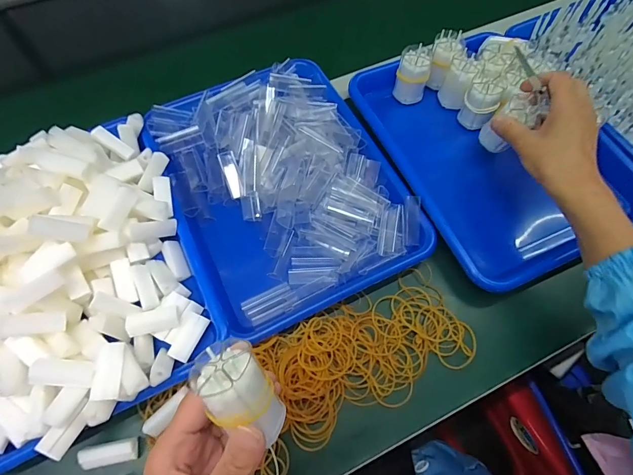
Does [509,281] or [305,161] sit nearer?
[509,281]

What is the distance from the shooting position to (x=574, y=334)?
37.8 centimetres

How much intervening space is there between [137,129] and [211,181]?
0.11m

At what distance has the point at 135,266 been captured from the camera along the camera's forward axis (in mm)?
375

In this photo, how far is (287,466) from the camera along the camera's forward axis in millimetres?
328

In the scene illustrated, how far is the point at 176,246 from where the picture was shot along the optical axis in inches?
15.88

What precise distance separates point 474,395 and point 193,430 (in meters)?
0.26

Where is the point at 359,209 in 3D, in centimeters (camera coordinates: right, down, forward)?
(4.8, -3.1, 41.1)

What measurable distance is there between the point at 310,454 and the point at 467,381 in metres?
0.17

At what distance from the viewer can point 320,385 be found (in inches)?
13.28

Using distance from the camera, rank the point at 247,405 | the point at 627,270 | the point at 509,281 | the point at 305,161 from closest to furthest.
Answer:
1. the point at 247,405
2. the point at 627,270
3. the point at 509,281
4. the point at 305,161

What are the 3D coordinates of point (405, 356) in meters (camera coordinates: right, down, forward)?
(0.088, 0.118, 0.365)

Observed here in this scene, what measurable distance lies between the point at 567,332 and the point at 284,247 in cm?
30.7

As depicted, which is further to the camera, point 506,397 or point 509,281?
point 506,397

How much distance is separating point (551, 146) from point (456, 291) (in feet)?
0.57

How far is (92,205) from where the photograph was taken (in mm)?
365

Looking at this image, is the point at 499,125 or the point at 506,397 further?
the point at 506,397

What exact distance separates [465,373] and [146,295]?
0.33 metres

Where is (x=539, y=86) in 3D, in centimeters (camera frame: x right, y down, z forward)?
(22.6, -15.3, 37.4)

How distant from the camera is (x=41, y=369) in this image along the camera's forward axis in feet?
0.97

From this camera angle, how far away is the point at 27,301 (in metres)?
0.31

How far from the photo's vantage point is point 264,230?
411 mm

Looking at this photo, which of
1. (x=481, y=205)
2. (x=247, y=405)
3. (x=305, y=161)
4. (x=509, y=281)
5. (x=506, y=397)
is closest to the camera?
(x=247, y=405)
